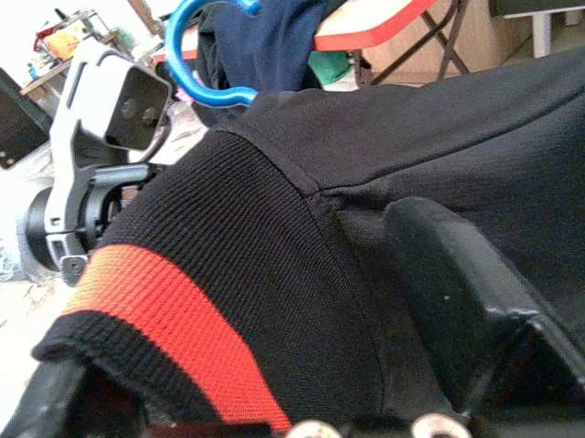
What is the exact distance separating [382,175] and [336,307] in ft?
0.135

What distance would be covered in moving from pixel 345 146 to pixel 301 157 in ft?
0.057

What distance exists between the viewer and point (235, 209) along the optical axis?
0.089 meters

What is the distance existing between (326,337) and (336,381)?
12mm

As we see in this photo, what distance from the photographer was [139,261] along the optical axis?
0.068 meters

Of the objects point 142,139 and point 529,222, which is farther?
point 142,139

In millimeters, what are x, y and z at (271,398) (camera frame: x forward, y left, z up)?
(78, 4, -40)

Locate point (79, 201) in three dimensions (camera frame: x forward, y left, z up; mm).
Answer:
(169, 99, 5)

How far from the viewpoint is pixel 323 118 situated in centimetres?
13.1

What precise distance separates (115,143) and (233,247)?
0.127 metres

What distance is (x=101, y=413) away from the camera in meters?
0.059

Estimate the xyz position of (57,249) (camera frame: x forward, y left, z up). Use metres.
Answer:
(0.170, 0.110, -0.018)

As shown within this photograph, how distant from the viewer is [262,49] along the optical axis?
1.515 feet

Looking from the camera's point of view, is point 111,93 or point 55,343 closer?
point 55,343

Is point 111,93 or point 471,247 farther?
point 111,93

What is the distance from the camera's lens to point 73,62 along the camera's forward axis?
0.167 m

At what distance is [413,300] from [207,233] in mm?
48

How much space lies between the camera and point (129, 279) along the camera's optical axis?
0.215ft

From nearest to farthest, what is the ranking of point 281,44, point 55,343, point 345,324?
point 55,343 < point 345,324 < point 281,44

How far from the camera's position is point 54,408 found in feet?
0.180

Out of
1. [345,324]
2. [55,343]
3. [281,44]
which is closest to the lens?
[55,343]

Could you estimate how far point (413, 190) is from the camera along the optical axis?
10.7 centimetres

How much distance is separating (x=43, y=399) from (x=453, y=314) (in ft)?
0.226
